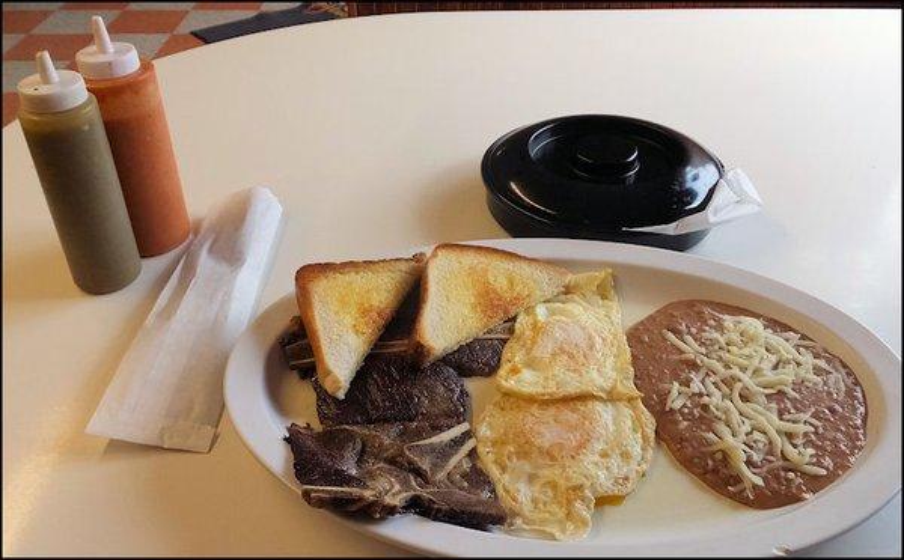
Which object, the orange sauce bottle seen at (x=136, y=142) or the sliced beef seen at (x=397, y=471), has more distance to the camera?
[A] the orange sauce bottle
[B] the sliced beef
[A]
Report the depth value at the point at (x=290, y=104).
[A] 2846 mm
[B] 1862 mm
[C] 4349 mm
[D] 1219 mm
[D]
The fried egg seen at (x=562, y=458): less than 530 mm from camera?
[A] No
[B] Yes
[A]
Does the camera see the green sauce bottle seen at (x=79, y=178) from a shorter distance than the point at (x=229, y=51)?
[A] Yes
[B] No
[A]
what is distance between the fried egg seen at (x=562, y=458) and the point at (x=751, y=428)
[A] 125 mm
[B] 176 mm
[A]
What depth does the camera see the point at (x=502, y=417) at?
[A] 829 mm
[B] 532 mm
[A]
